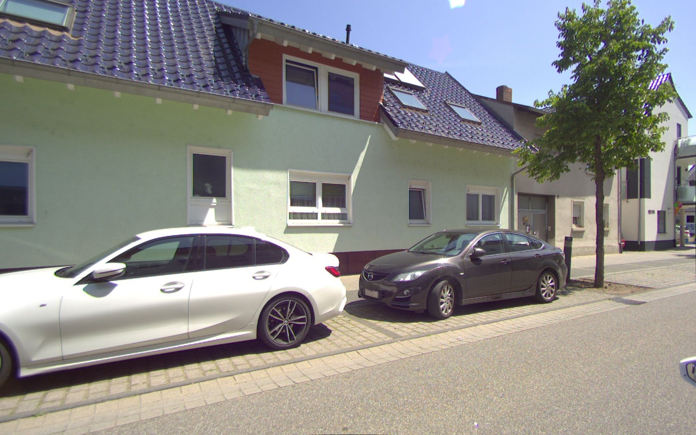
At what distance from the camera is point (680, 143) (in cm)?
2337

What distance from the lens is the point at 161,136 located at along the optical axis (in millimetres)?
7847

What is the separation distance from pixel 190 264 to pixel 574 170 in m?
18.6

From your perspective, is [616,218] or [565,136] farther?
[616,218]

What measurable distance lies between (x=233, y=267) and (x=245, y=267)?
144mm

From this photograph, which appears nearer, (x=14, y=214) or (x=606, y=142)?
(x=14, y=214)

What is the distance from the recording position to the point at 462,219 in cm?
1296

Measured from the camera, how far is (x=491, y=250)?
6.91m

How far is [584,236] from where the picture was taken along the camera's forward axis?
17893 millimetres

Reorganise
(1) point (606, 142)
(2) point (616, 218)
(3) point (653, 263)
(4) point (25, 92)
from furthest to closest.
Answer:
(2) point (616, 218) → (3) point (653, 263) → (1) point (606, 142) → (4) point (25, 92)

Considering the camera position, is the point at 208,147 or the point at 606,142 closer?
the point at 208,147

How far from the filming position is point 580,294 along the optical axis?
7.54 m

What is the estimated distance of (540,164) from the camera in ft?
35.4

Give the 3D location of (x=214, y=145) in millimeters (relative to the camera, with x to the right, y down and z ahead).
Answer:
(-3288, -1718, 8586)

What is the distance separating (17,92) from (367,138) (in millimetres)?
7857

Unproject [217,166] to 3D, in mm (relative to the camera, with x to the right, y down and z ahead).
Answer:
(-4218, -1632, 11275)

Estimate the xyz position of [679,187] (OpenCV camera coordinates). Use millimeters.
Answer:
(21620, -2049, 23467)

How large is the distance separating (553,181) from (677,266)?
18.2 feet

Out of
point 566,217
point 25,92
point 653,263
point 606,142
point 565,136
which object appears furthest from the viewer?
point 566,217

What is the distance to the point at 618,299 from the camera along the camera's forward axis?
7.09 m

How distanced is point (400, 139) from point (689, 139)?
2351 cm

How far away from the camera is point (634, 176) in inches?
846

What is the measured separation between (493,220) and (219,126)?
10.7 m
